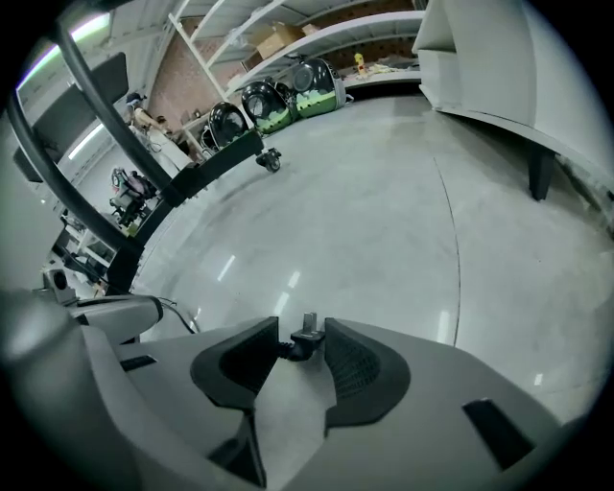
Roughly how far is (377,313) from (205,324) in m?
0.21

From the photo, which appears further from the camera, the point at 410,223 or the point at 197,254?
the point at 197,254

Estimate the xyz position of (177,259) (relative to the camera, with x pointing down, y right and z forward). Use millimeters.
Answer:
(38, -333, 313)

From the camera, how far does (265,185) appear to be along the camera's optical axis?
1.107 ft

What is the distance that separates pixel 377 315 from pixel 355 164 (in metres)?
0.26

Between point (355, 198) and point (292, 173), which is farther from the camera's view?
point (292, 173)

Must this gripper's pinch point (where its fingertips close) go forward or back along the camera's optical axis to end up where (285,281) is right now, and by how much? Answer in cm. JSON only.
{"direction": "forward", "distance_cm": 5.3}

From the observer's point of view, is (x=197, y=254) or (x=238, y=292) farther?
(x=197, y=254)

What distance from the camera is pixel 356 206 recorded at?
18.5 centimetres

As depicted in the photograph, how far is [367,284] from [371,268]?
0.056 feet

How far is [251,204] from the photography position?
300mm

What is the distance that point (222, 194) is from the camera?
1.491ft

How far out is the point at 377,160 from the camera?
0.23 m

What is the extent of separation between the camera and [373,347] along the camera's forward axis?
0.200ft

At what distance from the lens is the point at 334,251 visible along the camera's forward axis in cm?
15.9

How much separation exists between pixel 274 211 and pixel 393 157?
0.788ft

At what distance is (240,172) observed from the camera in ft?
1.80

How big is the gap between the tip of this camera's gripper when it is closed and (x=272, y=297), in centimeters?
5.5

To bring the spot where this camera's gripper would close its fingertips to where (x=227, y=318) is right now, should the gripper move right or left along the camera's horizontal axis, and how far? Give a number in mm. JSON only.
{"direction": "left", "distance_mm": 88}

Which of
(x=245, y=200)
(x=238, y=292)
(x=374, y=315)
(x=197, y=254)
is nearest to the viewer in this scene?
(x=374, y=315)

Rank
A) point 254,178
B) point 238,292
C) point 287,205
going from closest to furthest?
point 238,292 < point 287,205 < point 254,178

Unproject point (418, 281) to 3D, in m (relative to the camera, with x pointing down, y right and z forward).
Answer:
(0.032, 0.100, 0.108)

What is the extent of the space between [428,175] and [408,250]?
14.3 cm

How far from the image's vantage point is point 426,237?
0.413ft

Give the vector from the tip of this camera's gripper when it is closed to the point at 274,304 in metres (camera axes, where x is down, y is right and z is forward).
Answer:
(0.011, -0.025, 0.042)

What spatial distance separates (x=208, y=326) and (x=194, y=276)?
120mm

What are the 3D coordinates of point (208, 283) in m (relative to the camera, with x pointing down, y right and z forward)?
(0.062, -0.155, 0.207)
